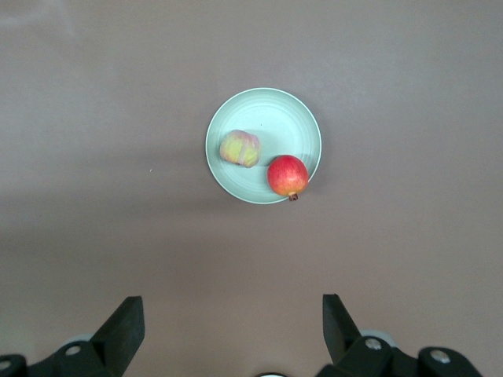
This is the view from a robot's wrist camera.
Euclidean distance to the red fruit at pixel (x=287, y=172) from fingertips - 40.9 cm
